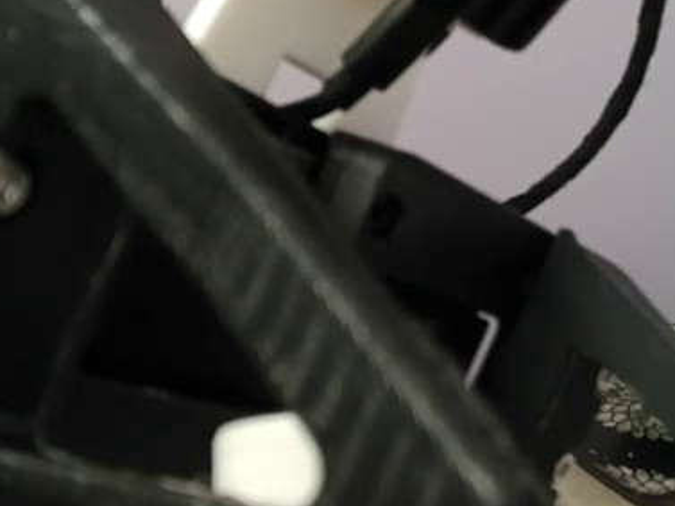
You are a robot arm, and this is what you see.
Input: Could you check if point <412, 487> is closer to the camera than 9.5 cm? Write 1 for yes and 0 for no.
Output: 1
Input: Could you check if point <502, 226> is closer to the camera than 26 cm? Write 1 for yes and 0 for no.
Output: 1
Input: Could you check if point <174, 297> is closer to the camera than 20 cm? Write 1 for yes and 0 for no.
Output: 1
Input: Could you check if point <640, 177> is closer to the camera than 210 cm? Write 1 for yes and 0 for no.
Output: 1
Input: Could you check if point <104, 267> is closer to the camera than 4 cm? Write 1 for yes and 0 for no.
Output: 0
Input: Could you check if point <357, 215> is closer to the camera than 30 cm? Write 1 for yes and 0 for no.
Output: 1
